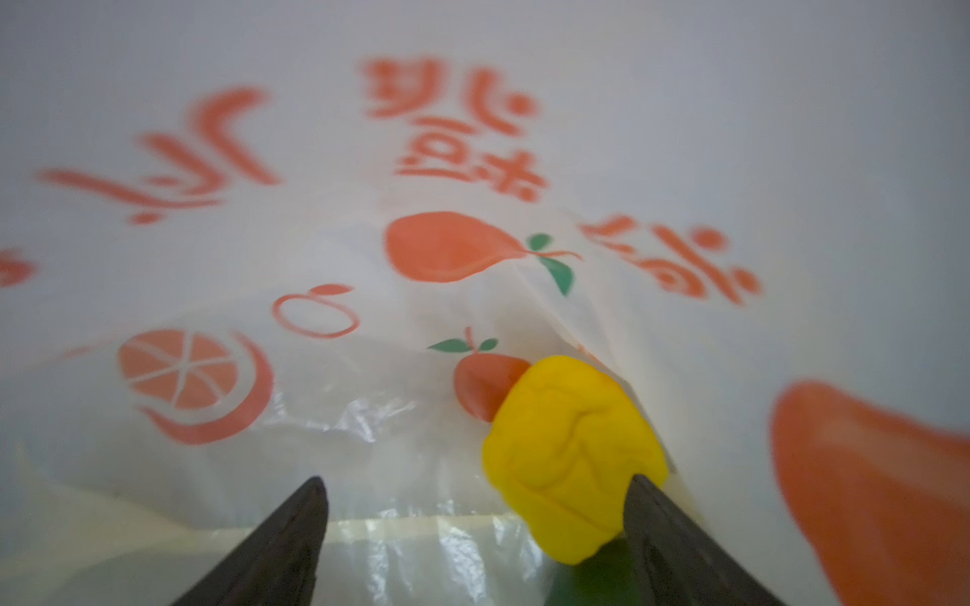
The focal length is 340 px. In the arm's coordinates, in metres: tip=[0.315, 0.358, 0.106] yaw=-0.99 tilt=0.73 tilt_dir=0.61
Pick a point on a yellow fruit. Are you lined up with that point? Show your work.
Yellow fruit: at (572, 456)
Going straight down, the gripper lands at: (477, 460)
Offset right in the image ≈ 0.037 m
Offset up in the image ≈ 0.003 m
Image right, in the arm's axes = (cos(yaw), sin(yaw)) = (cos(-0.99), sin(-0.99)) = (0.549, -0.836)
Image up, in the arm's axes = (-sin(yaw), cos(yaw)) = (0.836, 0.549)
Move = offset right * image right + offset up * image up = 0.037 * (0.549, -0.836) + 0.003 * (0.836, 0.549) = (0.023, -0.029) m
Goal = tip + move = (0.315, 0.358) + (0.023, -0.029) = (0.338, 0.329) m
Length of the move = sqrt(0.023^2 + (-0.029)^2) = 0.037 m
Lined up (within 0.02 m)? 0.037 >= 0.02, so no
